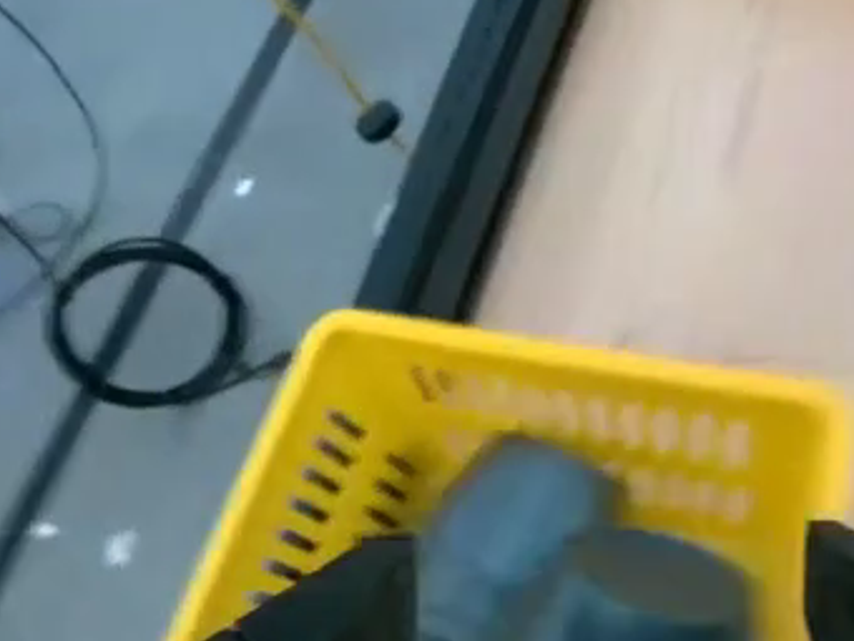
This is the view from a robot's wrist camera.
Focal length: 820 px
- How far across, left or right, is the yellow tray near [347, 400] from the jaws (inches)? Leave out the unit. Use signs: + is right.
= -1.9
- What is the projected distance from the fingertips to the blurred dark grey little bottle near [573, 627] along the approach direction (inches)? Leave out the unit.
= 0.3
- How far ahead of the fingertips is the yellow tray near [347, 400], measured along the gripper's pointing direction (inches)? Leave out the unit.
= 2.7
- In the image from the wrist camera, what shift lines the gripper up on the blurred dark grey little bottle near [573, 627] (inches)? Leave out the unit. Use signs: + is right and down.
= [-0.1, 0.7]
